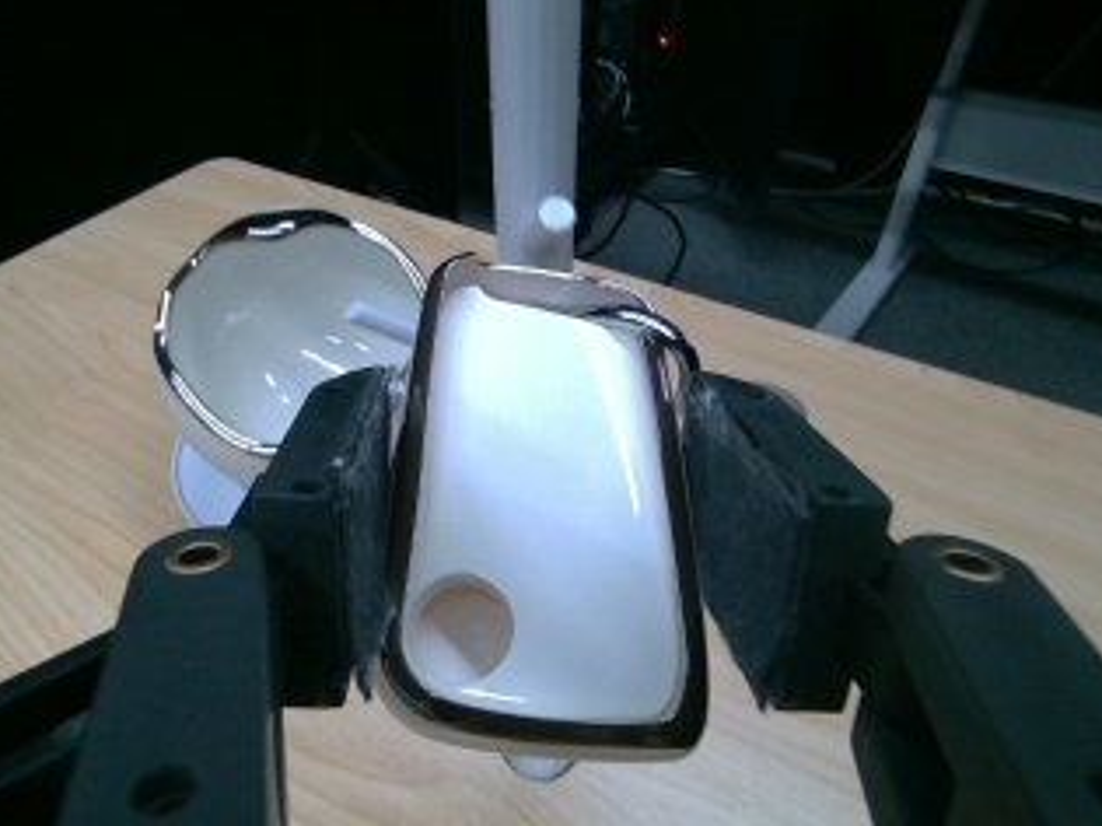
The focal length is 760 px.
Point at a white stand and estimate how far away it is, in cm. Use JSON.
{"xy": [533, 106], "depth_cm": 17.0}
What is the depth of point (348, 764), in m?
0.285
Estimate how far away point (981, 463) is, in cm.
37.0
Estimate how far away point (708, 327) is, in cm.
46.7
